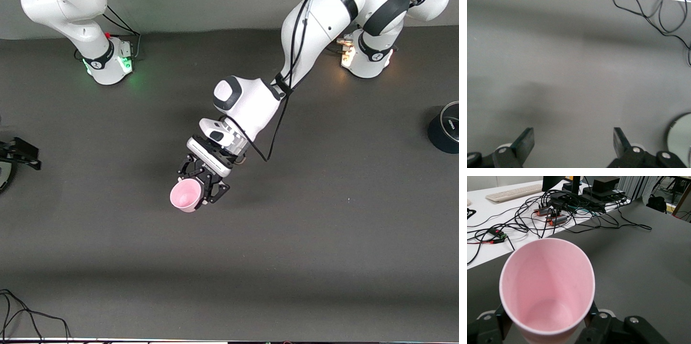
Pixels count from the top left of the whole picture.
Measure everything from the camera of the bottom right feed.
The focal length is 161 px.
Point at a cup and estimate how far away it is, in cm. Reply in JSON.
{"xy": [548, 282], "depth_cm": 17.5}
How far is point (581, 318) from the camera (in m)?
0.107
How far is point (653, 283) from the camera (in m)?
0.522
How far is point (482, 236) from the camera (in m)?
0.653
